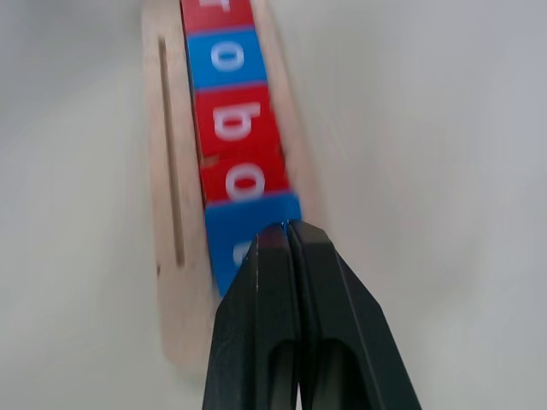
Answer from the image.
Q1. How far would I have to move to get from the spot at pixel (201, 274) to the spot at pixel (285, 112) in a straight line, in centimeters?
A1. ~7.6 centimeters.

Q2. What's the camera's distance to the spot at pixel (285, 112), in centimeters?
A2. ~14.4 centimeters.

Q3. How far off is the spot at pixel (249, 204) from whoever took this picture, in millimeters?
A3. ~118 millimeters.

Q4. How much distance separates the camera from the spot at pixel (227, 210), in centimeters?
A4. ~11.7 centimeters.

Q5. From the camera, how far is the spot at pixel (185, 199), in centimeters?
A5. ~12.3 centimeters.

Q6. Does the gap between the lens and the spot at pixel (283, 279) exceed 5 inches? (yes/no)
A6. No.

